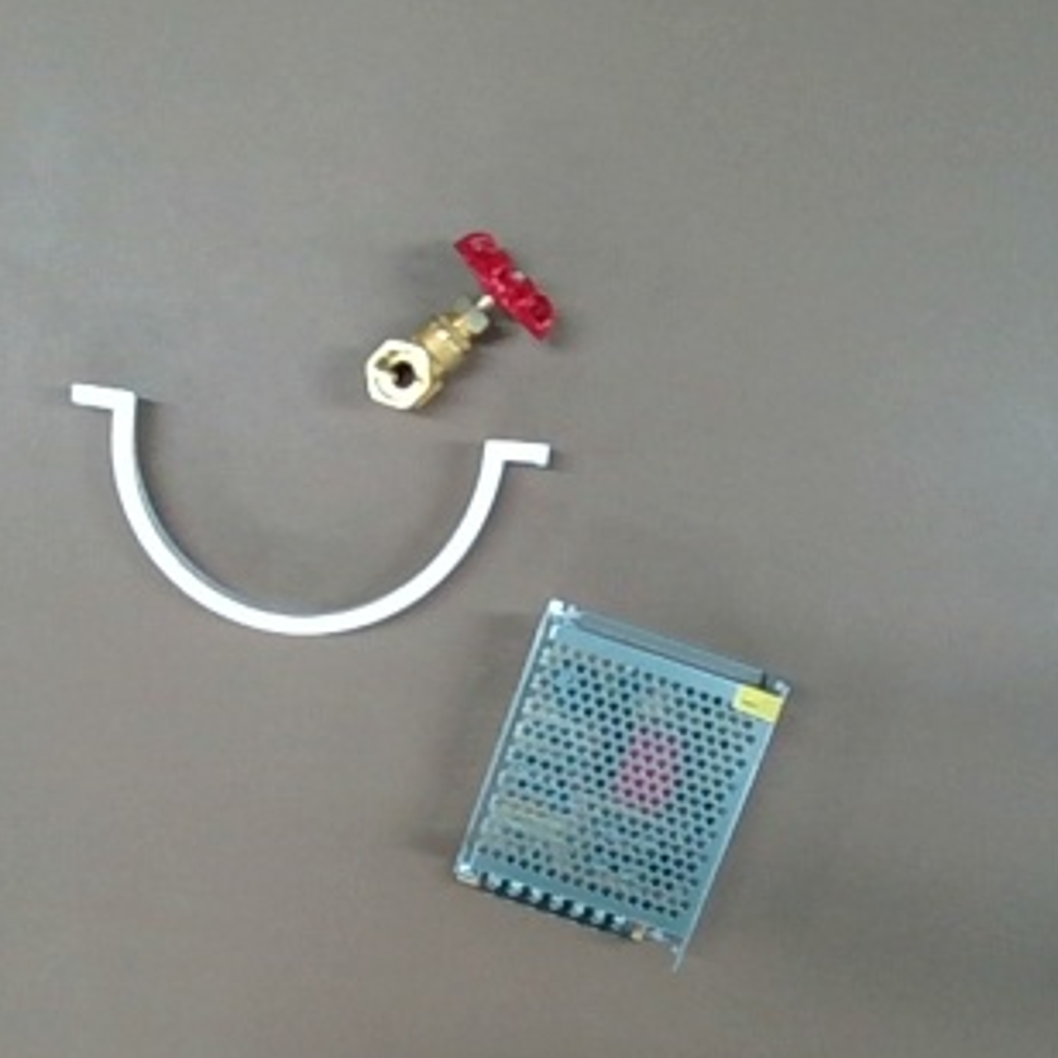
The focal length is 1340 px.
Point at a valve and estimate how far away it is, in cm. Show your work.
Pixel: (407, 369)
Edge pixels: (388, 403), (519, 271)
Size in the image = sqrt((519 - 388)^2 + (403 - 271)^2) = 186 px
Physical size: about 7.2 cm
Distance = focal length * physical size / size in the image = 1340 * 7.2 / 186 = 51.9 cm
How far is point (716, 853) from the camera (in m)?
0.550
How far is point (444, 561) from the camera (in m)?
0.552
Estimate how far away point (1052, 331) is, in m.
0.546
